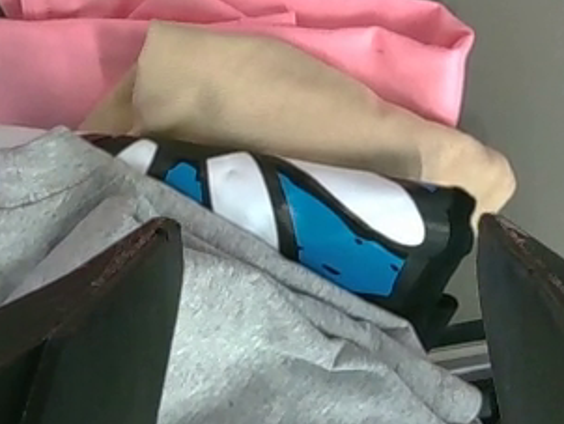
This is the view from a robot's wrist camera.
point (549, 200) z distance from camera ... 0.376 m.
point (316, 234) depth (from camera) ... 0.275 m.
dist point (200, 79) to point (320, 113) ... 0.047 m.
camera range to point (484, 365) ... 0.451 m.
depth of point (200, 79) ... 0.262 m.
